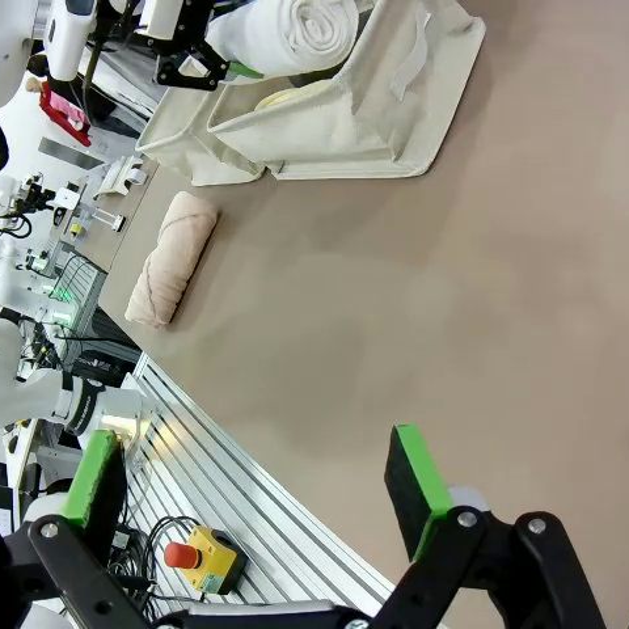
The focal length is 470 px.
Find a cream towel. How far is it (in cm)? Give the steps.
Location: (189, 222)
Endpoints: (144, 323), (199, 199)
Size in pixels = √((199 − 144)² + (323 − 199)²) = 136 px
Real size ≈ 20.7 cm
Distance = focal length × real size ÷ size in pixels = 470 × 20.7 ÷ 136 = 71.5 cm
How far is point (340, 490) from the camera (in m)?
0.361
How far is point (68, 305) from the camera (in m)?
2.144
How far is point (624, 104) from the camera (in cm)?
25.1
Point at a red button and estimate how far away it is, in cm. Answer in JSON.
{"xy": [181, 556], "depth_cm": 59.8}
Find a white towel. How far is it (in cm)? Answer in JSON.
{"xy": [279, 38], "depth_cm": 32.6}
